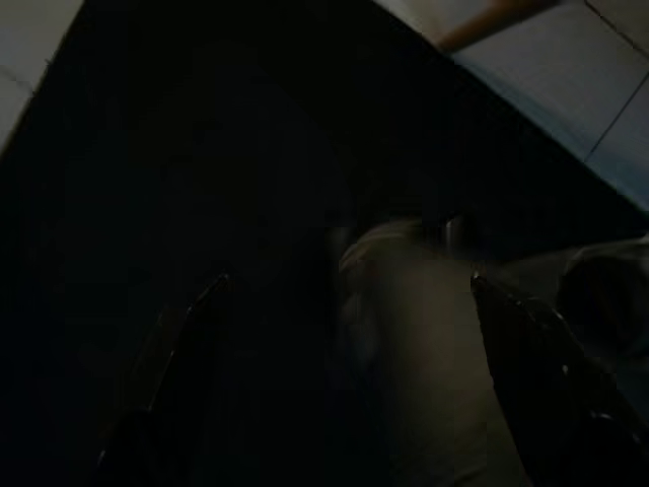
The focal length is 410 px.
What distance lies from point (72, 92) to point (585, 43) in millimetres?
801

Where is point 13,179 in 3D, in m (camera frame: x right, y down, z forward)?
(-0.467, -0.088, 0.593)

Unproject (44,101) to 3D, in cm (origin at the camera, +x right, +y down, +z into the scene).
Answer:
(-41.8, -19.9, 58.7)

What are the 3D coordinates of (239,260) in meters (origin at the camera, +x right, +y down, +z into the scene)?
(-0.141, 0.032, 0.629)

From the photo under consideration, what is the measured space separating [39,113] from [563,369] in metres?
0.725

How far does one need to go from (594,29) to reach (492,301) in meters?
0.770

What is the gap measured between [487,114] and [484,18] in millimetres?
179

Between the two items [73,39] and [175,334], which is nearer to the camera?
[175,334]

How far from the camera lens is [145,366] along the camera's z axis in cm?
7.5

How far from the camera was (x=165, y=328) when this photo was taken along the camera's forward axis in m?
0.084

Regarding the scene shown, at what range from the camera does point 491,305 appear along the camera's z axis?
0.103 metres

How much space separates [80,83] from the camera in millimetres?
590

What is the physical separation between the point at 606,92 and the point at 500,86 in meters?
0.185

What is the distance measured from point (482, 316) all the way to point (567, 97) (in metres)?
0.703

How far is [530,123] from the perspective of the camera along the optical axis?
26.14 inches

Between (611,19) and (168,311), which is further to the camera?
(611,19)

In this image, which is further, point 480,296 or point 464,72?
point 464,72

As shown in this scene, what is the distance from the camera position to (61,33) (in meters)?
0.582

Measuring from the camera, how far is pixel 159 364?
75 millimetres

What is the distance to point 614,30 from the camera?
66.9 cm

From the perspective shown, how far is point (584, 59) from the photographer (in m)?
0.666
